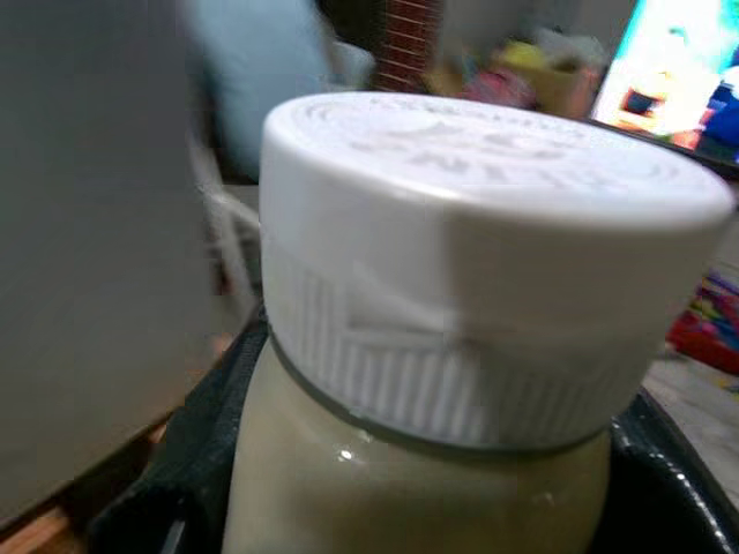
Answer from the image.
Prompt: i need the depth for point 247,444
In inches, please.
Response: 2.4

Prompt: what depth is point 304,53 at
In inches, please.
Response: 38.0

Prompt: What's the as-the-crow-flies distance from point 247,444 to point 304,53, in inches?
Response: 40.7

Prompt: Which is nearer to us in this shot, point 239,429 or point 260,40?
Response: point 239,429

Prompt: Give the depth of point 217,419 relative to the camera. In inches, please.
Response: 2.4

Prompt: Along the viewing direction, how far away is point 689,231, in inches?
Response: 2.2

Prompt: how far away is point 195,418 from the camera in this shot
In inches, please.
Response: 2.4

